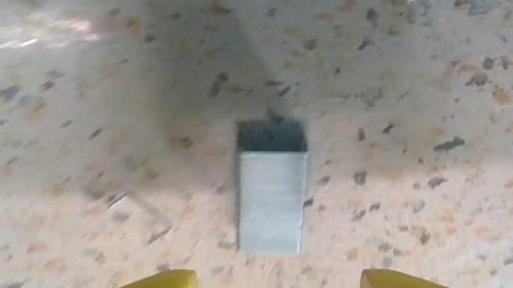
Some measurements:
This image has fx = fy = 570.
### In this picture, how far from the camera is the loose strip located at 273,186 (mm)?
106 millimetres.

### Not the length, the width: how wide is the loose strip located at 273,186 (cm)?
1.3 centimetres.

